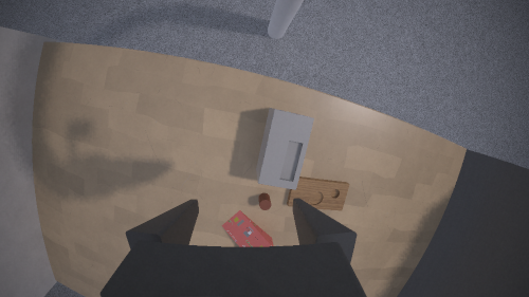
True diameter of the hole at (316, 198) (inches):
1.0 in
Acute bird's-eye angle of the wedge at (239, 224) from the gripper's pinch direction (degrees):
47°
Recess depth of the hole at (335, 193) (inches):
0.3 in
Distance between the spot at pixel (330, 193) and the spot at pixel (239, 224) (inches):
6.7 in
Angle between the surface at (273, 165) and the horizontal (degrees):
0°
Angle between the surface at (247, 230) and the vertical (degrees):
67°
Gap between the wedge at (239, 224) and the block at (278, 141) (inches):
3.2 in
